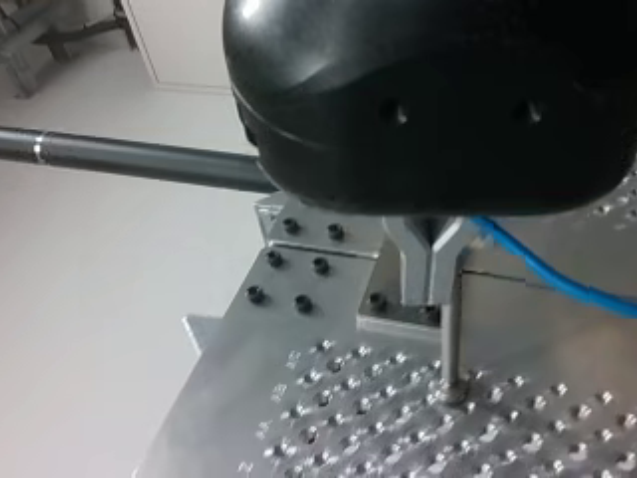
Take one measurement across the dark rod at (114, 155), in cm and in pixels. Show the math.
Actual size ~ 2.7 cm
Opposite edges: (112, 172), (116, 140)
Apparent size = sqrt((116 - 112)**2 + (172 - 140)**2) = 32 px
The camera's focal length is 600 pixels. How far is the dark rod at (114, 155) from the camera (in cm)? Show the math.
Depth = focal length * actual size / apparent size = 600 * 2.7 / 32 = 50.6 cm
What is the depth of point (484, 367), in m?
0.31
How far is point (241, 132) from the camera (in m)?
1.71
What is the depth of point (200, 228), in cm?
149.3
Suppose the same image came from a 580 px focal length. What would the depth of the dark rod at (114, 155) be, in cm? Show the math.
Depth = focal length * actual size / apparent size = 580 * 2.7 / 32 = 48.9 cm
